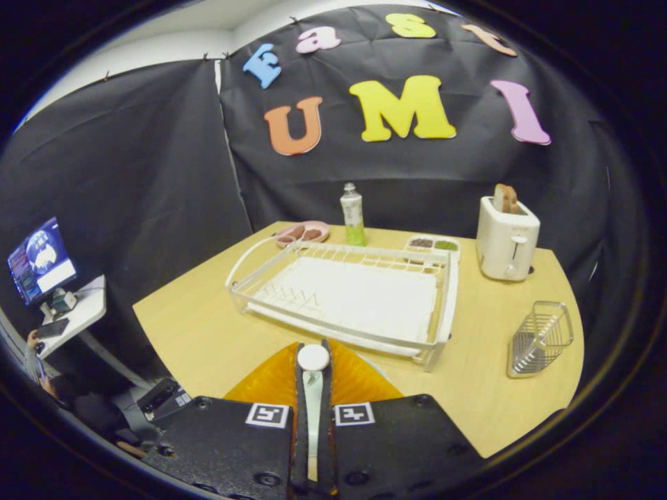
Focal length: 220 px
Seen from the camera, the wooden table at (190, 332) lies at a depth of 390 millimetres.
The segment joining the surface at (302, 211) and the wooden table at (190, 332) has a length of 782 millimetres.
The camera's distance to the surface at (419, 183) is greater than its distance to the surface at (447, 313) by 490 millimetres.
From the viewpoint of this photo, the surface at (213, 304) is 501 millimetres away.
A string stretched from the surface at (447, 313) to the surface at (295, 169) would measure 926 millimetres.
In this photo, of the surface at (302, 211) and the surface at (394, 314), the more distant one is the surface at (302, 211).
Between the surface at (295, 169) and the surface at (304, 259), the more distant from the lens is the surface at (295, 169).
